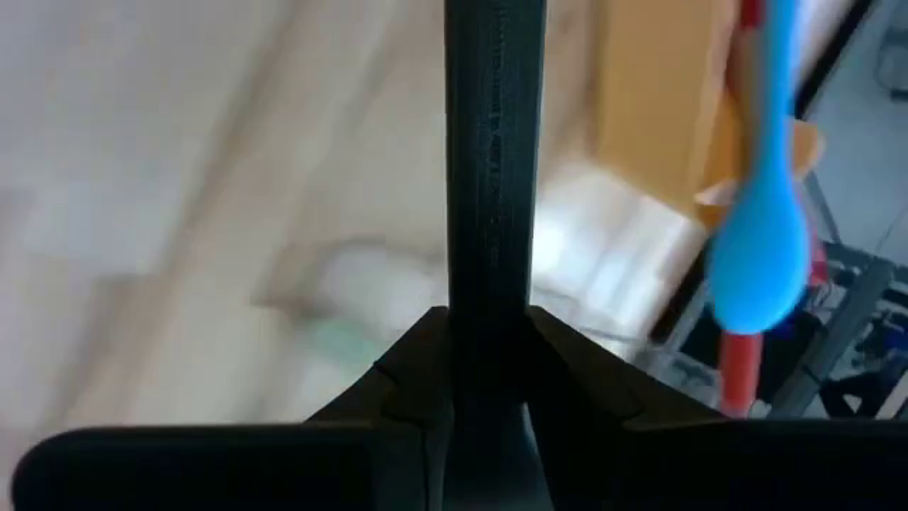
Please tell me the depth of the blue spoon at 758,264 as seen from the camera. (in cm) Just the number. 25.1
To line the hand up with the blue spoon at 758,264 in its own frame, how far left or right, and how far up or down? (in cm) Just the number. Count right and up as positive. 15.7, -3.9
